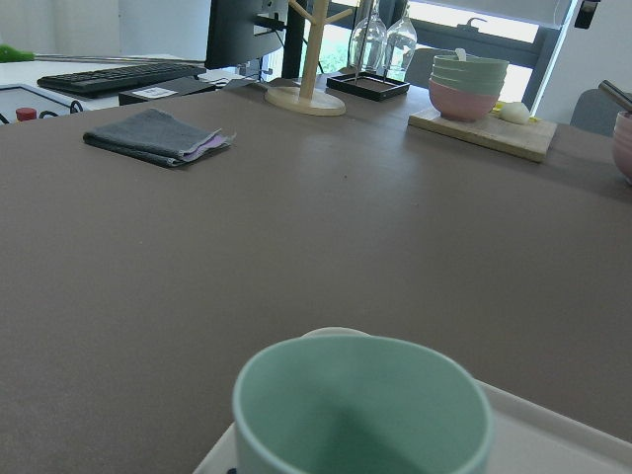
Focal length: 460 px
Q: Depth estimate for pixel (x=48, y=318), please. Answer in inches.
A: 10.5 in
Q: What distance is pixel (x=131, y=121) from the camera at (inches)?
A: 21.9 in
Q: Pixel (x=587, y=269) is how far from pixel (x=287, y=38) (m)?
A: 0.791 m
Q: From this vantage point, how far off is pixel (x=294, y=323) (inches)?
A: 11.8 in
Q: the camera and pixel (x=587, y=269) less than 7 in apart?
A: no
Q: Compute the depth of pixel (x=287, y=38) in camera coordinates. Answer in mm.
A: 994 mm
